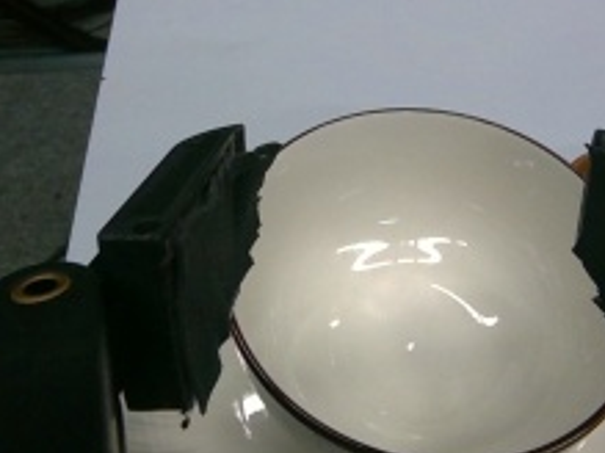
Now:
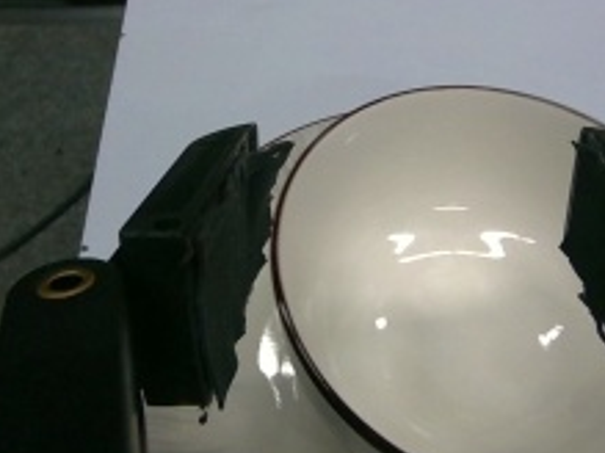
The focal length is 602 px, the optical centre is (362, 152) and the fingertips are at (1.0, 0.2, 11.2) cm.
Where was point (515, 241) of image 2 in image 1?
[465, 249]
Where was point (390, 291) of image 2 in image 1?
[351, 301]
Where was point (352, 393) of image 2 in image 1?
[312, 400]
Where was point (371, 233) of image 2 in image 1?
[331, 244]
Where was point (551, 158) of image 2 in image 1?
[496, 176]
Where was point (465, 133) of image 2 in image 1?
[413, 153]
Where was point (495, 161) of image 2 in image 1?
[445, 178]
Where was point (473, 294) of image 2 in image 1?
[428, 302]
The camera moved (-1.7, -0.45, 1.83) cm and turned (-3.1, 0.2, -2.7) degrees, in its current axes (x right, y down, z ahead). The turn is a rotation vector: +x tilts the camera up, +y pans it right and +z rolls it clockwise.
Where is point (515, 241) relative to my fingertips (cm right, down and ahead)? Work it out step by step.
Match in image 1: (465, 249)
Lens distortion: small
Without the rotation = (465, 249) rotated by (3.1, -0.2, 2.7) degrees = (458, 220)
Disparity in x = 458 - 515 = -57 px
Pixels from centre = 458 - 362 = 96 px
Depth = (focal length * move right - pixels from centre * move ahead) / disparity = (602 * (-1.7) - 96 * 1.83) / (-57) = (-1023.4 - 175.68) / (-57) = -1199.08 / (-57) = 21.0 cm
Right of the camera = (x - centre x) * depth / focal length = (515 - 362) * 21.0 / 602 = 5.3 cm
Down from the camera = (y - centre y) * depth / focal length = (241 - 152) * 21.0 / 602 = 3.1 cm
Offset = (right, down, depth) - fingertips = (5.3, 3.1, 21.0) - (1.0, 0.2, 11.2) = (4.3, 2.9, 9.8) cm
Would the fingertips close on that exact spot? no
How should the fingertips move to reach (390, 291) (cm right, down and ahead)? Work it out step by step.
Match in image 1: (351, 301)
Lens distortion: small
Without the rotation = (351, 301) rotated by (3.1, -0.2, 2.7) degrees = (343, 266)
Disparity in x = 343 - 390 = -47 px
Pixels from centre = 343 - 362 = -19 px
Depth = (focal length * move right - pixels from centre * move ahead) / disparity = (602 * (-1.7) - (-19) * 1.83) / (-47) = (-1023.4 - (-34.77)) / (-47) = -988.63 / (-47) = 21.0 cm
Right of the camera = (x - centre x) * depth / focal length = (390 - 362) * 21.0 / 602 = 1.0 cm
Down from the camera = (y - centre y) * depth / focal length = (291 - 152) * 21.0 / 602 = 4.8 cm
Offset = (right, down, depth) - fingertips = (1.0, 4.8, 21.0) - (1.0, 0.2, 11.2) = (0.0, 4.6, 9.8) cm
Would the fingertips close on that exact spot? no
